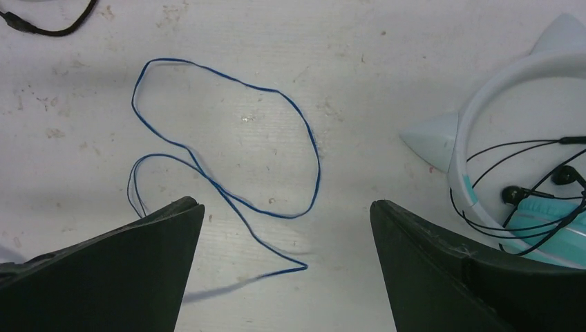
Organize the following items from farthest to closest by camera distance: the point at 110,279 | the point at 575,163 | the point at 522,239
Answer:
1. the point at 575,163
2. the point at 522,239
3. the point at 110,279

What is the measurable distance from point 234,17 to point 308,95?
10.4 centimetres

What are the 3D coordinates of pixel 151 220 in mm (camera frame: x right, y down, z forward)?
(-49, 19, 106)

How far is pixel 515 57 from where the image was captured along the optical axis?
0.26 m

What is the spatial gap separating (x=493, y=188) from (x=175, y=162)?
0.29 m

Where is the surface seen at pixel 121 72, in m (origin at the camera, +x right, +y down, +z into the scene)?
(-0.169, -0.092, 0.297)

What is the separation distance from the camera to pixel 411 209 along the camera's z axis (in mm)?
272

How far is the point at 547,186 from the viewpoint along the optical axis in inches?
10.17

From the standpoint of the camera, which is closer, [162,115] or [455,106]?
[455,106]

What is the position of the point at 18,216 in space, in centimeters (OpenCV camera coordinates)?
(-28.8, 5.4, 31.3)

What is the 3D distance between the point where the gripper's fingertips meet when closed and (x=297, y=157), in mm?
135

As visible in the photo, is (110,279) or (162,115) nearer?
(110,279)

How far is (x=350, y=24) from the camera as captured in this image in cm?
27.4

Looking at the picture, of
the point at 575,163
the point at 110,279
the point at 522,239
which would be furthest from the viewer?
the point at 575,163

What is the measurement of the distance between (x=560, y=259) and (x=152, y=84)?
1.200ft

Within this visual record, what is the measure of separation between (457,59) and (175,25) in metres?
0.27

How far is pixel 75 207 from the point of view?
1.006 ft

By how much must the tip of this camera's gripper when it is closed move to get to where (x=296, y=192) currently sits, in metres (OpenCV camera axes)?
(0.009, 0.007, 0.133)

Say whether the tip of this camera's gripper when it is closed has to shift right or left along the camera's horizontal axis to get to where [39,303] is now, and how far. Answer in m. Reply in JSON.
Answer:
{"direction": "left", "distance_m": 0.043}

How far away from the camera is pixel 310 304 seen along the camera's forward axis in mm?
284

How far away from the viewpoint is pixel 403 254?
0.352 feet

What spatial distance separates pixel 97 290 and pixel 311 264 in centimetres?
23.2

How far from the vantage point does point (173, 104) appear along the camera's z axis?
0.961 feet

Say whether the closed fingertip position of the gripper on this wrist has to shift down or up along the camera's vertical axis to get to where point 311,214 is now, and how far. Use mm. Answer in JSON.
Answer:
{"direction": "down", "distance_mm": 28}

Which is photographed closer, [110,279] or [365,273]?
[110,279]

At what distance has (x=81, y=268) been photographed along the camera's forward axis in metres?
0.07

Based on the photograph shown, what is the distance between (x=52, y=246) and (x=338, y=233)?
29.6 cm
